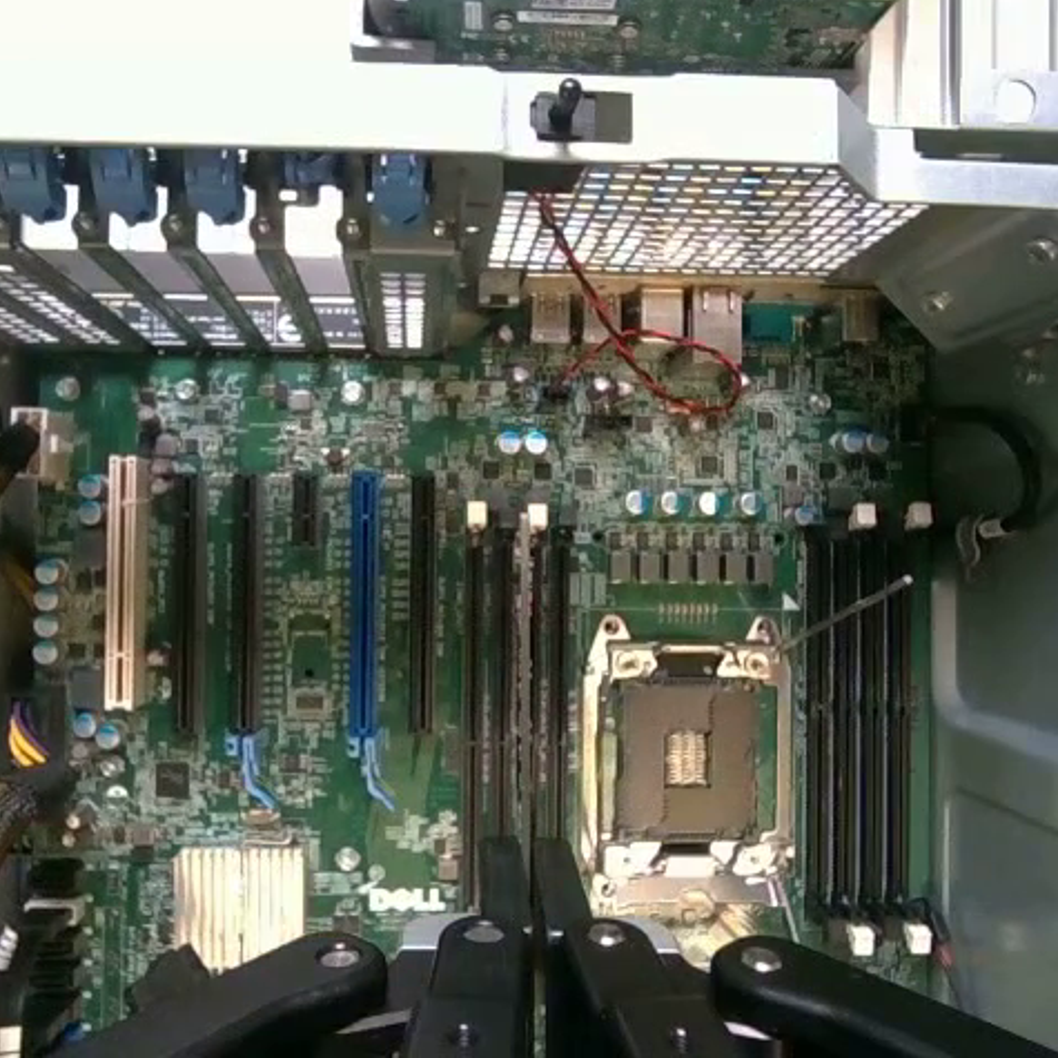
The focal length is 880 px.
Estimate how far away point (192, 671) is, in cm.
30.0
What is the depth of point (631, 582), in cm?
31.4
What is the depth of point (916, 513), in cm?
30.2
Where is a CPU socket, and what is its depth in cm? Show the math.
Location: (680, 758)
Edge pixels: (686, 642), (686, 918)
Size in the image = 918 − 642 = 276 px
True size ≈ 10.1 cm
Distance = focal length × true size / size in the image = 880 × 10.1 / 276 = 32.2 cm
